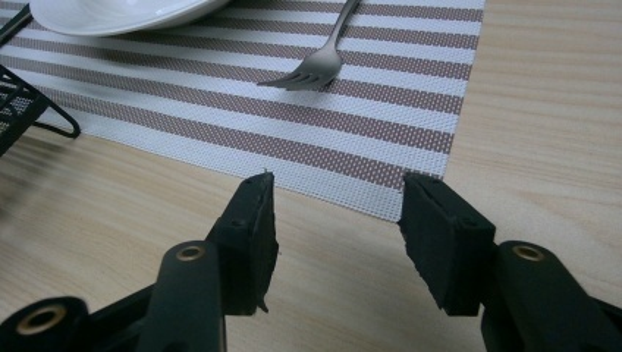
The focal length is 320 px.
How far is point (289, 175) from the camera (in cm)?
15.0
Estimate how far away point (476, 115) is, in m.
0.146
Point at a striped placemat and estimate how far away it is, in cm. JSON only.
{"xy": [159, 91], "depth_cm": 20.1}
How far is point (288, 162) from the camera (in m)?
0.154
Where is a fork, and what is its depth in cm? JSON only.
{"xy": [319, 69], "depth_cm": 17.7}
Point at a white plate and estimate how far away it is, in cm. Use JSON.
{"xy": [74, 18], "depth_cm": 21.0}
